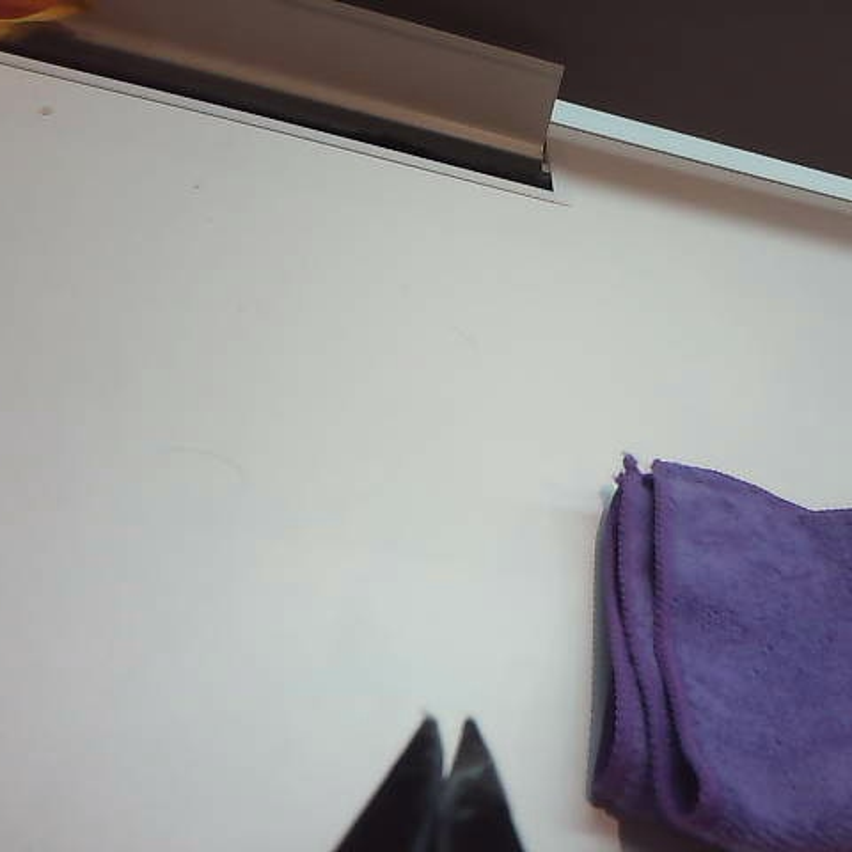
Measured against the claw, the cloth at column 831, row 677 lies right.
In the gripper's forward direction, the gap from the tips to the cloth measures 11.5 cm.
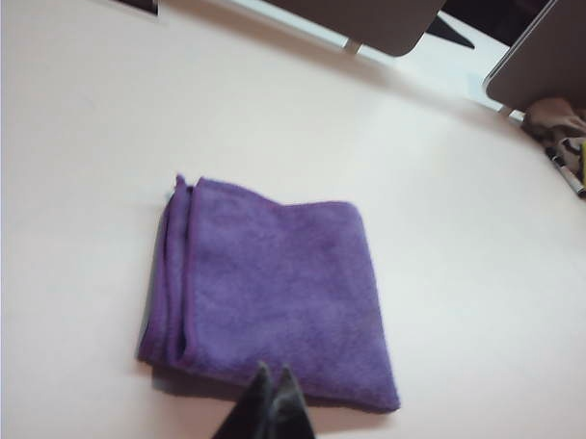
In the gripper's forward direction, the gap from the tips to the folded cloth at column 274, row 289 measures 14.6 cm.
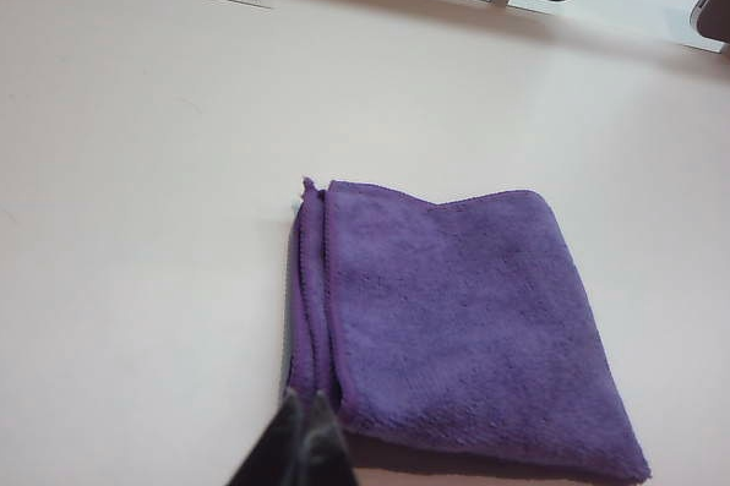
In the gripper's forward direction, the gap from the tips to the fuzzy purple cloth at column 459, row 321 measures 12.4 cm.
